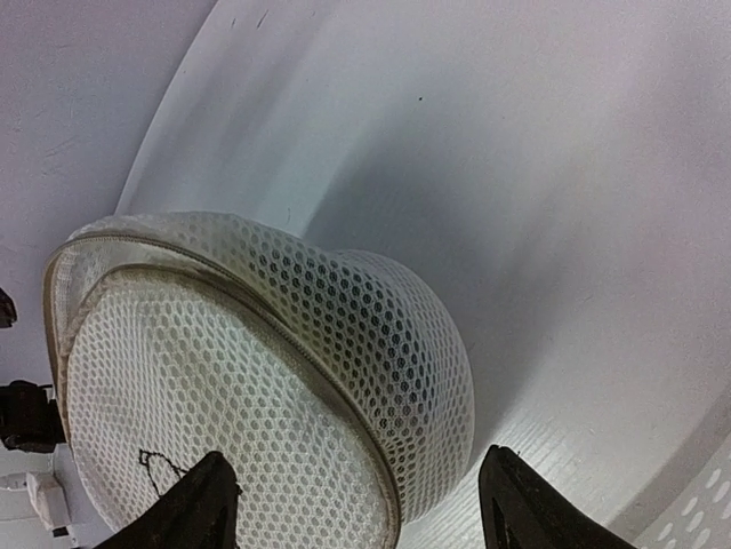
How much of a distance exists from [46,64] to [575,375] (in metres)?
0.592

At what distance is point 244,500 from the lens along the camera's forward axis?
117 mm

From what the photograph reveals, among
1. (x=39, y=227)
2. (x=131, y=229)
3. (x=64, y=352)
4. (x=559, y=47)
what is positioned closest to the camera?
(x=131, y=229)

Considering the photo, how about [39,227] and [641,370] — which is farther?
[39,227]

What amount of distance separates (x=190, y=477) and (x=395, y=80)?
24.0cm

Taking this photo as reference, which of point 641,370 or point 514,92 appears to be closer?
point 641,370

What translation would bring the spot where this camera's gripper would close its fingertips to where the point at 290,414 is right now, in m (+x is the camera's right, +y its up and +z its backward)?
(-0.020, 0.011, -0.015)

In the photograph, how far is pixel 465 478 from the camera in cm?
18.0

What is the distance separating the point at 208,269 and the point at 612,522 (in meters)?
0.202

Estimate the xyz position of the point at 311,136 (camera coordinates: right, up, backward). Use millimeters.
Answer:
(-34, 100, -269)

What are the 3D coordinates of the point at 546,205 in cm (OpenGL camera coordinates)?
(9.1, 3.4, -17.3)

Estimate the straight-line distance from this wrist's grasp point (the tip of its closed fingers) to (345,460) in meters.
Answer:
0.013

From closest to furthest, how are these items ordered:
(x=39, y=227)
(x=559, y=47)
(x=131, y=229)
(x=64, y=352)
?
1. (x=131, y=229)
2. (x=64, y=352)
3. (x=559, y=47)
4. (x=39, y=227)

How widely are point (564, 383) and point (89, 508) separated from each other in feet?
2.511

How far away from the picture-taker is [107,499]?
14.0 centimetres

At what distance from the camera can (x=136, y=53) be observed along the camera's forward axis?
1.310 ft

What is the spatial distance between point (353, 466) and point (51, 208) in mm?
561

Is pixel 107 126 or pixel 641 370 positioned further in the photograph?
pixel 107 126

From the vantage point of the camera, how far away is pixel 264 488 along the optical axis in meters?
0.115

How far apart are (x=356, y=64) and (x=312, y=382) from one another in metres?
0.233

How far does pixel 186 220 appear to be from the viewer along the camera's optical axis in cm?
11.9

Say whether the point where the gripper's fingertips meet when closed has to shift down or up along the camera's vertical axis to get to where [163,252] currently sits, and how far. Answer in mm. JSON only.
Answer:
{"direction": "up", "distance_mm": 58}

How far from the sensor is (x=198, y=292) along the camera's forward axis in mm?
110

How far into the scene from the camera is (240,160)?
1.037 feet

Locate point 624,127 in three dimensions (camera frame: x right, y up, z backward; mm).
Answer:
(129, 72, -151)

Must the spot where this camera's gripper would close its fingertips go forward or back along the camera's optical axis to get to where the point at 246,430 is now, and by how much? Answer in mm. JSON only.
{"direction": "forward", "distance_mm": 20}

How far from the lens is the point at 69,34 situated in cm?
32.4
